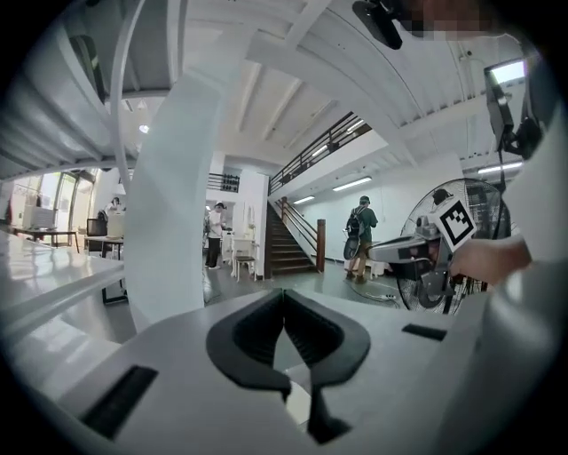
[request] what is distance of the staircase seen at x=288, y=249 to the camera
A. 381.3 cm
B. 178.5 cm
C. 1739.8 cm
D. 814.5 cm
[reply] A
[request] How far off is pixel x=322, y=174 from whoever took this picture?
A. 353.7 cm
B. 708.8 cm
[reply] A
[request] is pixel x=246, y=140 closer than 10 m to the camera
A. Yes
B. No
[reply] A
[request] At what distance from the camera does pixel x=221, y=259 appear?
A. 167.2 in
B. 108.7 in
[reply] A
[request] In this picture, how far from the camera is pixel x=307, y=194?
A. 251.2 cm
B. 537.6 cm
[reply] B
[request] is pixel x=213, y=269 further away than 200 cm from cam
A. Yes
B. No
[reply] A
